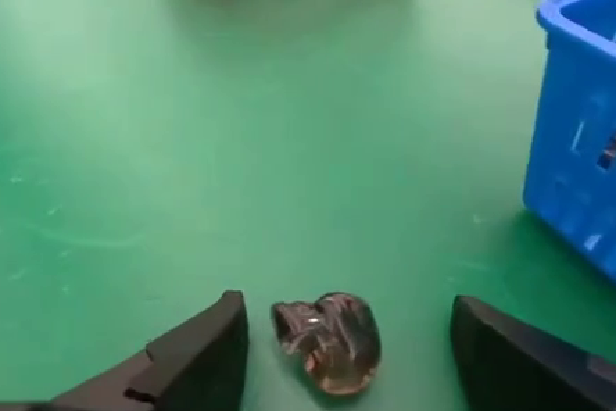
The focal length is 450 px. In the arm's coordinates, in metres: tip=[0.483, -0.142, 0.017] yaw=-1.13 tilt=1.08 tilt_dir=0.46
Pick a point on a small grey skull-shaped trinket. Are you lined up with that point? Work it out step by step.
Small grey skull-shaped trinket: pixel (328, 343)
Spot straight below the gripper: (353, 314)
Gap right in the image ~ -0.006 m
Gap up in the image ~ -0.010 m
Image right, in the arm's axes = (cos(yaw), sin(yaw)) = (cos(-1.13), sin(-1.13)) = (0.427, -0.904)
Image up, in the arm's axes = (-sin(yaw), cos(yaw)) = (0.904, 0.427)
Move = gap right * image right + gap up * image up = -0.006 * (0.427, -0.904) + (-0.010) * (0.904, 0.427) = (-0.012, 0.001) m
New position = tip + move = (0.483, -0.142) + (-0.012, 0.001) = (0.471, -0.141) m
Length of the move = sqrt((-0.012)**2 + 0.001**2) = 0.012 m
Lined up (within 0.02 m)? 0.012 < 0.02, so yes
